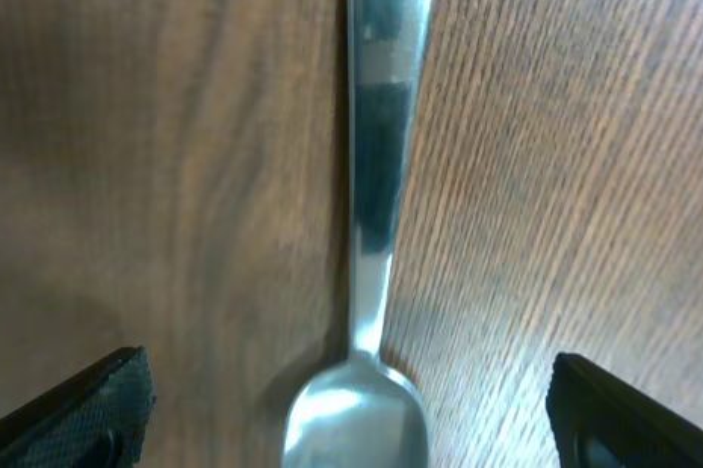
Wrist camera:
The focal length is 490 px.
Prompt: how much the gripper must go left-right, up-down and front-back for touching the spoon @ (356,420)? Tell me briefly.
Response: Travel 0.3 cm to the right, 4.4 cm down and 2.7 cm forward.

